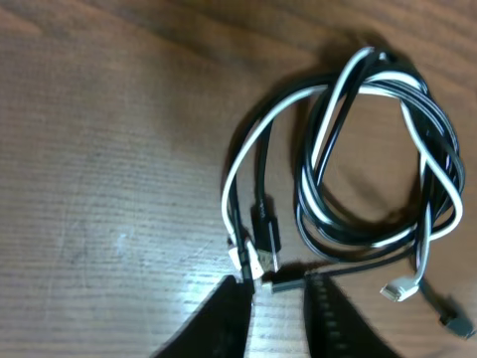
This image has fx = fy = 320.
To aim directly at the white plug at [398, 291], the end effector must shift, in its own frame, down.
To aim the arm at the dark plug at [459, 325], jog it 13.4 centimetres right and 12.7 centimetres down.
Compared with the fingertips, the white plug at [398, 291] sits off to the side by 8.4 centimetres right.
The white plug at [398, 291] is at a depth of 22.2 centimetres.
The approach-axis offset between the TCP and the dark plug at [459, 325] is 9.3 centimetres.
